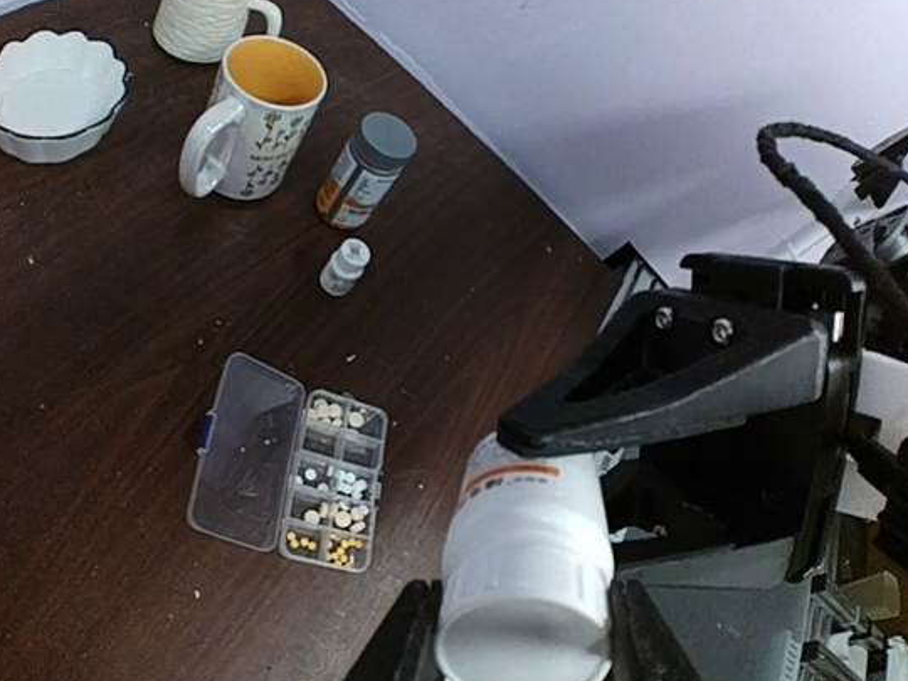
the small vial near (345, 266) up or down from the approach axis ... Down
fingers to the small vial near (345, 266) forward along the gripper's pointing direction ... 35 cm
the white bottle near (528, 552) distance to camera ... 9 cm
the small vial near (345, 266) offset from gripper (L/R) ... Left by 14 cm
